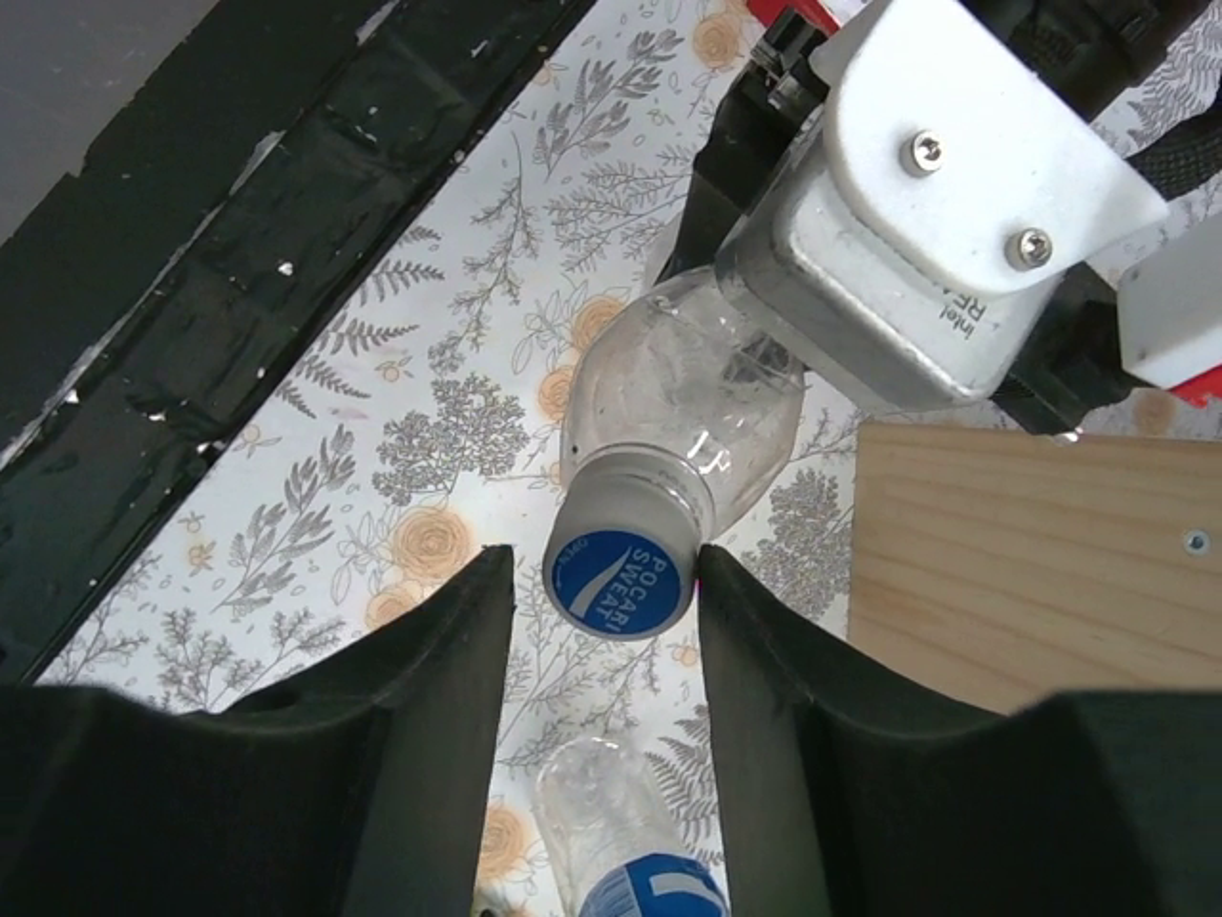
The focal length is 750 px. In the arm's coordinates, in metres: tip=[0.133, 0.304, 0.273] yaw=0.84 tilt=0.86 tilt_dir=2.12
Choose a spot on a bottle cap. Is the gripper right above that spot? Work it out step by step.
Bottle cap: at (621, 553)
Spot straight below the gripper: (604, 563)
Gap right in the picture: about -0.001 m
Gap up in the picture: about 0.004 m
Picture right, in the arm's axes = (cos(yaw), sin(yaw)) = (cos(0.84), sin(0.84)) = (0.667, 0.745)
Picture up, in the arm's axes = (-sin(yaw), cos(yaw)) = (-0.745, 0.667)
Move = gap right * picture right + gap up * picture up = -0.001 * (0.667, 0.745) + 0.004 * (-0.745, 0.667) = (-0.004, 0.002) m
New position = tip + move = (0.133, 0.304) + (-0.004, 0.002) = (0.129, 0.306) m
Length of the move = sqrt((-0.004)^2 + 0.002^2) = 0.004 m
Lined up (within 0.02 m)? 0.004 < 0.02, so yes
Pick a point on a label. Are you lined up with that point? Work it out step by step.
Label: at (659, 883)
Spot straight below the gripper: (604, 563)
Gap right in the picture: about 0.062 m
Gap up in the picture: about -0.156 m
Picture right, in the arm's axes = (cos(yaw), sin(yaw)) = (cos(0.84), sin(0.84)) = (0.667, 0.745)
Picture up, in the arm's axes = (-sin(yaw), cos(yaw)) = (-0.745, 0.667)
Move = gap right * picture right + gap up * picture up = 0.062 * (0.667, 0.745) + (-0.156) * (-0.745, 0.667) = (0.158, -0.058) m
New position = tip + move = (0.133, 0.304) + (0.158, -0.058) = (0.291, 0.246) m
Length of the move = sqrt(0.158^2 + (-0.058)^2) = 0.168 m
Lined up (within 0.02 m)? 0.168 >= 0.02, so no
